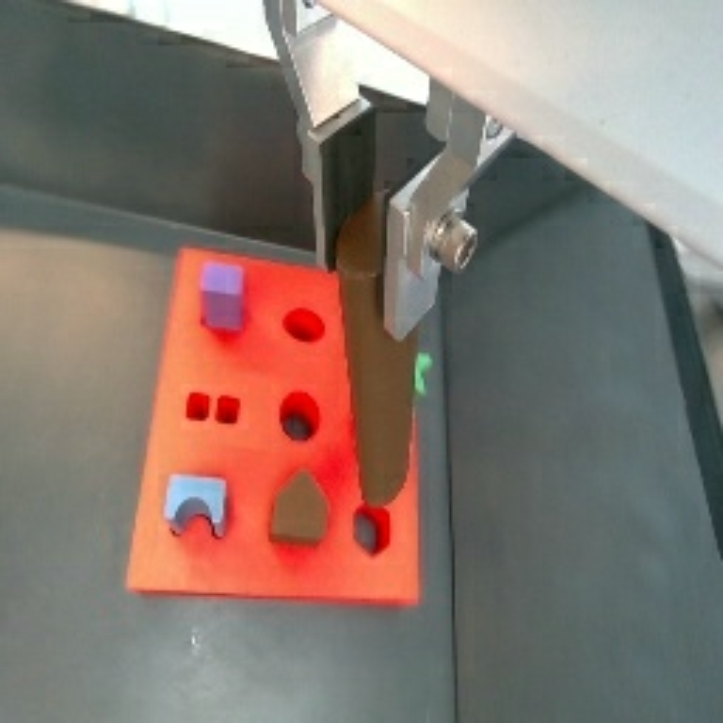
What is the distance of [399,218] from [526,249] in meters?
0.403

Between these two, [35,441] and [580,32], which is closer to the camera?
[580,32]

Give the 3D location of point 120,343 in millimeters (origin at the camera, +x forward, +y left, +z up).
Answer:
(427, 227, 13)

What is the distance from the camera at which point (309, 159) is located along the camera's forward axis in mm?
135

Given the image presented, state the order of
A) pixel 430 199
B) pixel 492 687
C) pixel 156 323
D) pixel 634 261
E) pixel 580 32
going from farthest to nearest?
pixel 156 323, pixel 634 261, pixel 492 687, pixel 430 199, pixel 580 32

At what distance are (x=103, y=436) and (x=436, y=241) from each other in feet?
1.263

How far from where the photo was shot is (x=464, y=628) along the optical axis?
404mm

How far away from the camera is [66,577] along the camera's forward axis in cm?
35.8

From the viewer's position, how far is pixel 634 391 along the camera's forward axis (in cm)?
37.3

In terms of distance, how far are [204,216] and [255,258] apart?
2.48 inches

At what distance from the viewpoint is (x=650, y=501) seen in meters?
0.345

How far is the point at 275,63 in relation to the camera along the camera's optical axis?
1.270ft

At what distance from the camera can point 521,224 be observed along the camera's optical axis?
485 mm

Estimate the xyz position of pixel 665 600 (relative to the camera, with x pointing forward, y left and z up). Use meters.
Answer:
(0.323, -0.231, -0.133)

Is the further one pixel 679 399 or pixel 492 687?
pixel 492 687

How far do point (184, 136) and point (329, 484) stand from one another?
0.933ft

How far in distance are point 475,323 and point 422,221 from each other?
39.3cm

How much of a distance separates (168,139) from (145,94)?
0.035m

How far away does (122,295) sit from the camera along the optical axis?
17.38 inches

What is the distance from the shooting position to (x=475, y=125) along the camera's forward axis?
3.95 inches

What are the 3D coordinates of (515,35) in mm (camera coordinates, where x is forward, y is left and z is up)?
(64, -24, 36)

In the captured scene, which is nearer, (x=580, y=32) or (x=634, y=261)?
(x=580, y=32)

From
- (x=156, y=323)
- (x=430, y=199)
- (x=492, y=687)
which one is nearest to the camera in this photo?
(x=430, y=199)
